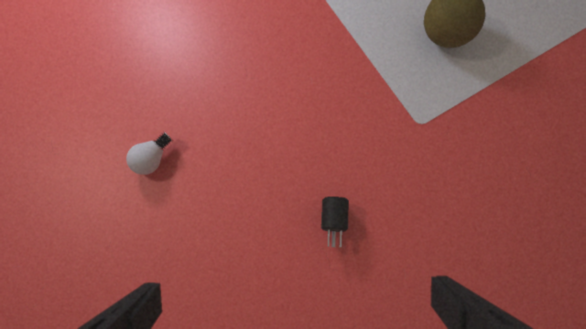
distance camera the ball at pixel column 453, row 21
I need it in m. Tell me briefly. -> Somewhere near 0.415 metres.
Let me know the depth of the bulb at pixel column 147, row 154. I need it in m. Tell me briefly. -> Looks like 0.412 metres.
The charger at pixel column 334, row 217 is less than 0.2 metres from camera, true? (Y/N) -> N
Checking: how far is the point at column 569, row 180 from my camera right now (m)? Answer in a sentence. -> It's about 0.425 metres away.
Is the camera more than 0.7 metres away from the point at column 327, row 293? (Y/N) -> N
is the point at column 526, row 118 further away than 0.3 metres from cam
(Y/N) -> Y
